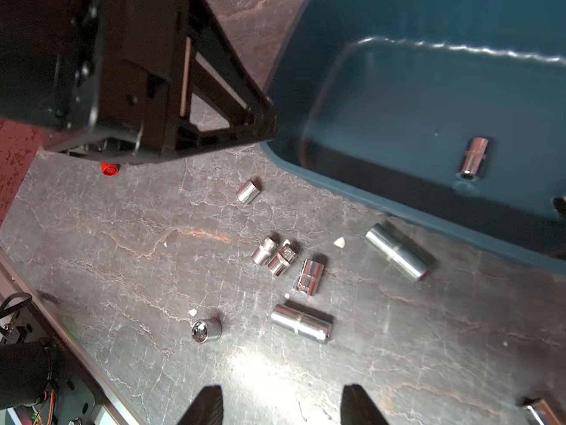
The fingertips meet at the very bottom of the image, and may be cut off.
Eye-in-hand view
**Question:** how far to the dark teal storage box at (556, 71) from gripper tips in each direction
(in meters)
**Answer:** 0.195 metres to the right, 0.095 metres up, 0.169 metres forward.

